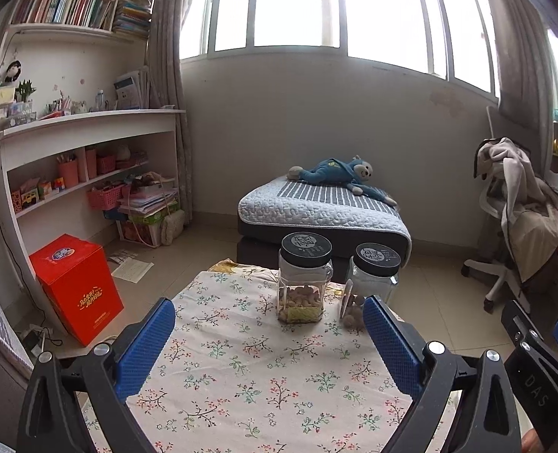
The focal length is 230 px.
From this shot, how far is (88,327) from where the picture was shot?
553mm

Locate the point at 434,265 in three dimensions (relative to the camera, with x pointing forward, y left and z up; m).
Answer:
(1.139, -0.915, -0.217)

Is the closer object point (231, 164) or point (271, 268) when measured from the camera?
point (271, 268)

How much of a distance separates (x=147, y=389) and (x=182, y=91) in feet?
4.453

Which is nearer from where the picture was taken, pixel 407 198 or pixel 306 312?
pixel 306 312

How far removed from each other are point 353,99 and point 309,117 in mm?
259

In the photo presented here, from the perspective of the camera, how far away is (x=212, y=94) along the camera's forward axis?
1.164 meters

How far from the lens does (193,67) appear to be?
3.636 ft

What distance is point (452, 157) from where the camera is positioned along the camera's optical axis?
1.028m

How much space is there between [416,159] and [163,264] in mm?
1444

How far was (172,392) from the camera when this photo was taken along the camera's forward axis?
27.7 centimetres

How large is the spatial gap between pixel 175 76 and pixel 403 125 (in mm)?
1268

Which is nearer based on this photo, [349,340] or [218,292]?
[349,340]

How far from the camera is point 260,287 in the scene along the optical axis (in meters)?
0.538

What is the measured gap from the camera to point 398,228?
0.642 metres

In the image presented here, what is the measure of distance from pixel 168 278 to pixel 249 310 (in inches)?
25.72

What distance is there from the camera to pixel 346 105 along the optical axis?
107.0 cm

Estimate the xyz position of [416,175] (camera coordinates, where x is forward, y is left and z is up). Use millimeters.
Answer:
(1124, -767, 289)

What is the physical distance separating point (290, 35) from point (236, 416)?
5.105 feet

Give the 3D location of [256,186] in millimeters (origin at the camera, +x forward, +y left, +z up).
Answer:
(1336, 127, 229)

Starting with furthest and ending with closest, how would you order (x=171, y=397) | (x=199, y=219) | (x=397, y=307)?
(x=199, y=219), (x=397, y=307), (x=171, y=397)

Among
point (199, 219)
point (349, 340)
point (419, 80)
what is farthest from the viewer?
point (199, 219)

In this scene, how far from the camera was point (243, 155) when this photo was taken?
50.43 inches
